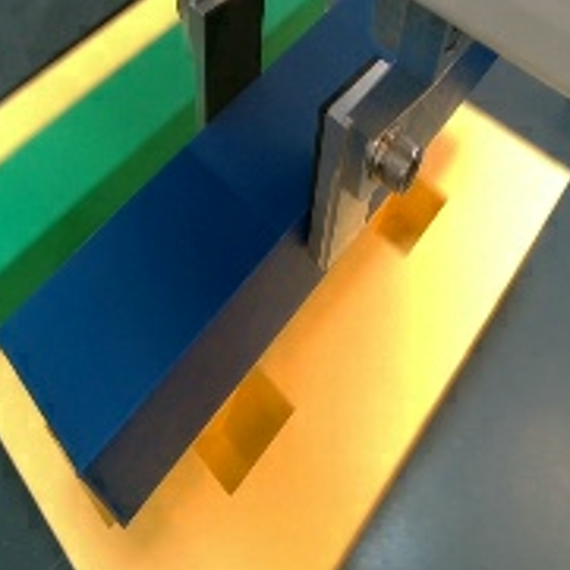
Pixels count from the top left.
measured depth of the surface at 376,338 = 192 millimetres.
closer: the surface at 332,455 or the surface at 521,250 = The surface at 332,455.
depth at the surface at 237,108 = 142 millimetres.
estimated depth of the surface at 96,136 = 197 millimetres.
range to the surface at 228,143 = 136 millimetres.
